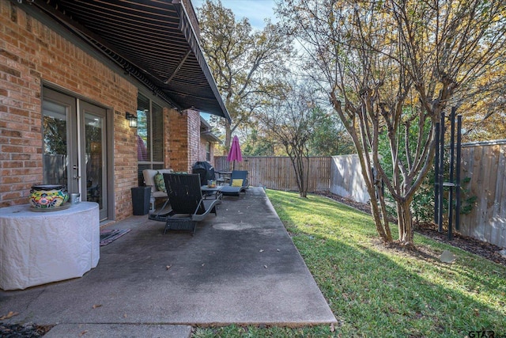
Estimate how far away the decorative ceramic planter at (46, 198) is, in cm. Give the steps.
Edge pixels: (29, 197), (68, 196)
Physical size ≈ 39.4 cm
Size in the image = √((68 − 29)² + (197 − 196)²) = 39 px
Focal length ≈ 250 px
Depth = focal length × physical size ÷ size in the image = 250 × 39.4 ÷ 39 = 252.6 cm
